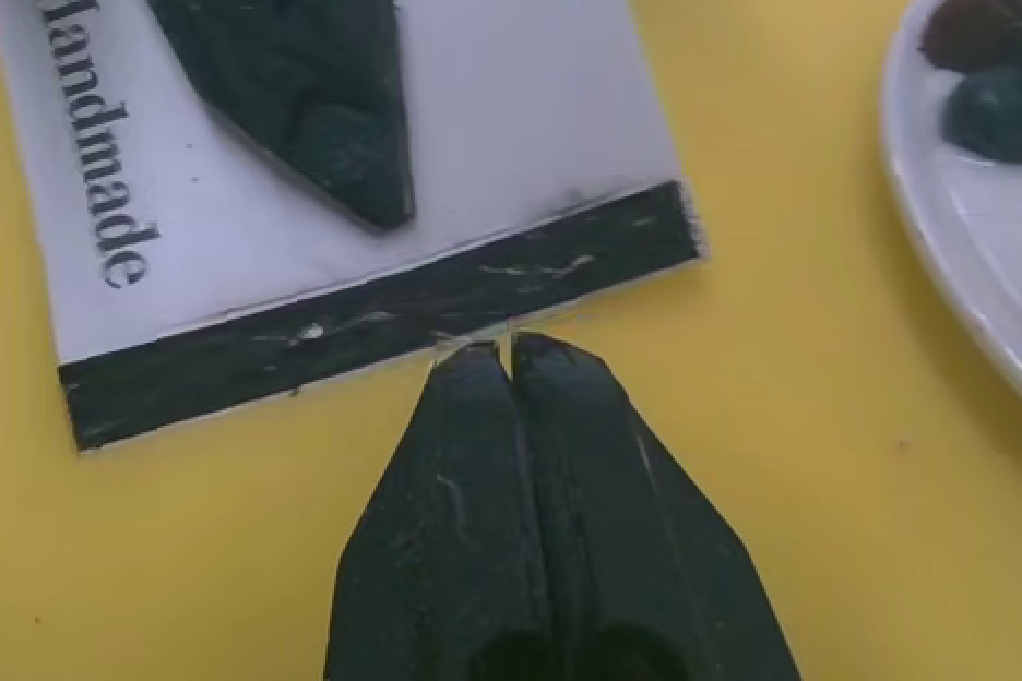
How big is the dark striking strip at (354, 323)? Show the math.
True span ≈ 8.2 cm
Edges: (68, 411), (690, 220)
Apparent span = √((690 − 68)² + (411 − 220)²) = 651 px
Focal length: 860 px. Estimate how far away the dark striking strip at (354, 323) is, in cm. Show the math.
Depth = focal length × true span ÷ apparent span = 860 × 8.2 ÷ 651 = 10.8 cm
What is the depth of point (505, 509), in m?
0.07
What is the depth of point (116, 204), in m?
0.11
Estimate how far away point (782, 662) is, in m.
0.06
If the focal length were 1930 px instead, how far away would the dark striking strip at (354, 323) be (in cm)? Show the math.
Depth = focal length × true span ÷ apparent span = 1930 × 8.2 ÷ 651 = 24.3 cm
